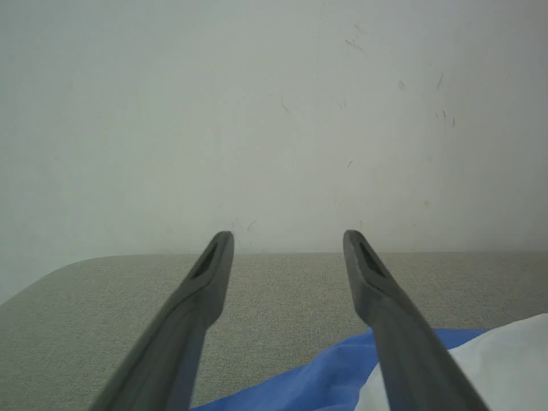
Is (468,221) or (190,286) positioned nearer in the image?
(190,286)

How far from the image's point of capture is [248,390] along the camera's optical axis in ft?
0.721

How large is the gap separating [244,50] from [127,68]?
0.688ft

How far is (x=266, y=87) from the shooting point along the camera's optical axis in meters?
0.485

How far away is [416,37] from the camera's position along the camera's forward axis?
0.423 m

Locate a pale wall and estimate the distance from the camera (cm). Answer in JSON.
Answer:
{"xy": [301, 114], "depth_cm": 49.3}

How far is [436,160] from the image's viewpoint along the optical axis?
489mm

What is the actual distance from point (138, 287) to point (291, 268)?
0.664ft

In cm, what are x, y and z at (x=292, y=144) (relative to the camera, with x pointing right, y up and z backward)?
(3.4, 11.2, -51.5)

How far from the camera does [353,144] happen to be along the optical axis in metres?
0.499

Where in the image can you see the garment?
(535, 359)

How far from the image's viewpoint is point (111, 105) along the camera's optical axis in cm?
53.2

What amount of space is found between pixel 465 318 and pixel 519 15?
477 mm

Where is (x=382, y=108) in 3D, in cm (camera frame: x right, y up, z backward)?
(18.7, 16.9, -47.0)

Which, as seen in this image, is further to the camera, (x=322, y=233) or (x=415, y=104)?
(x=322, y=233)

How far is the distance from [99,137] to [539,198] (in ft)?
2.808

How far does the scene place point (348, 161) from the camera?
51.2 centimetres

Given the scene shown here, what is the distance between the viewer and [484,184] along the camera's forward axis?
19.45 inches

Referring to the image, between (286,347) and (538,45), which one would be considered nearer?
(286,347)
